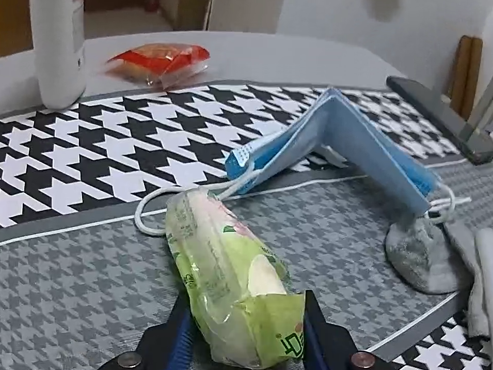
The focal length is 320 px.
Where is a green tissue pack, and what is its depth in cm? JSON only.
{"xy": [221, 260], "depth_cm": 11.0}
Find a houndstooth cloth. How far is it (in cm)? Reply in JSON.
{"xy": [62, 145], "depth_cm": 18.2}
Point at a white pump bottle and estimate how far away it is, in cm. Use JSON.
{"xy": [57, 8], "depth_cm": 14.7}
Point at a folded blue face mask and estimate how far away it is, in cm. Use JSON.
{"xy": [346, 145], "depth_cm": 19.1}
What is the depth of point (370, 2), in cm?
114.0
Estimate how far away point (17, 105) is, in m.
0.204
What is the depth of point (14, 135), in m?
0.181
